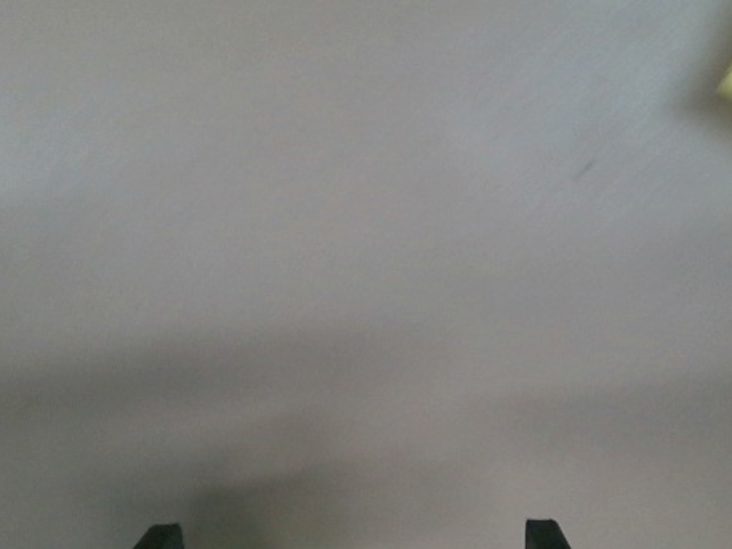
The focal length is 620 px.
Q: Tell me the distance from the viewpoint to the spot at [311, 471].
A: Its depth is about 300 mm.
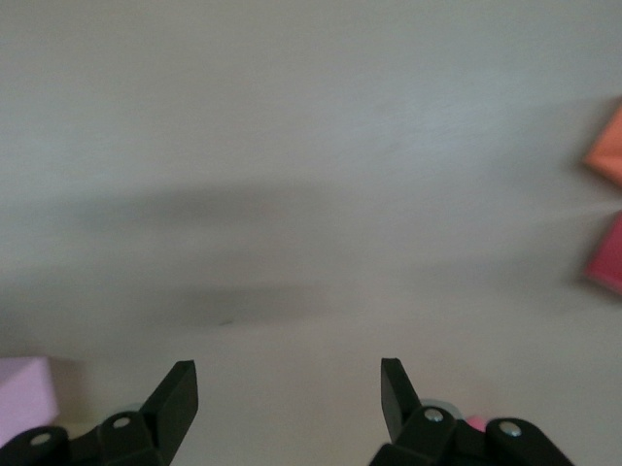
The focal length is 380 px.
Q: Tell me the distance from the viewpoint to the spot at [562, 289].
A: Its depth is about 325 mm.
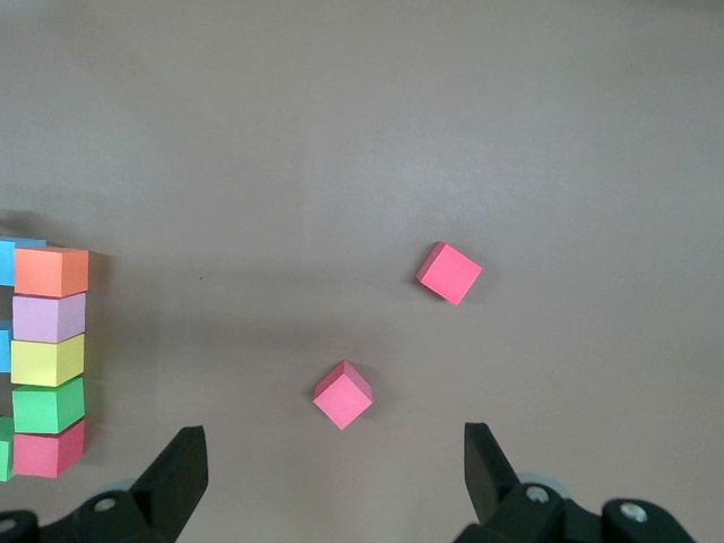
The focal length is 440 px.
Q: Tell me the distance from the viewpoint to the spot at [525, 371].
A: Its depth is about 661 mm.
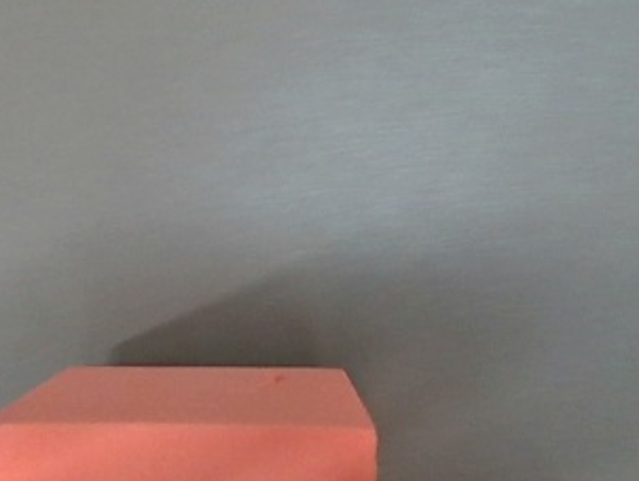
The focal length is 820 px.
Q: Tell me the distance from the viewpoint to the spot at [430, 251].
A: Its depth is about 191 mm.
